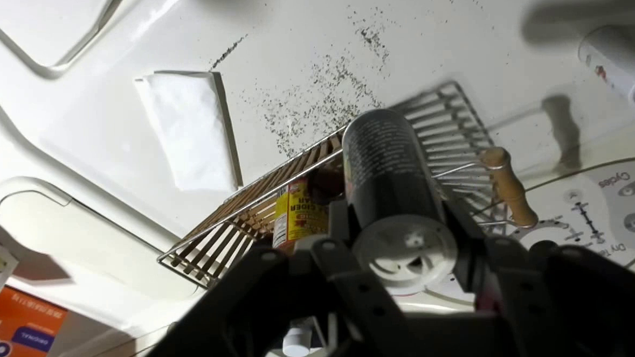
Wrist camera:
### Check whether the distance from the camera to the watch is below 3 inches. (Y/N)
Not in this picture.

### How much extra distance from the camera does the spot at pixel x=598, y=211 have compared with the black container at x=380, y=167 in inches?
Approx. 14.7 inches.

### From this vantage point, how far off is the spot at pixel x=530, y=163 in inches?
Approx. 20.5 inches.

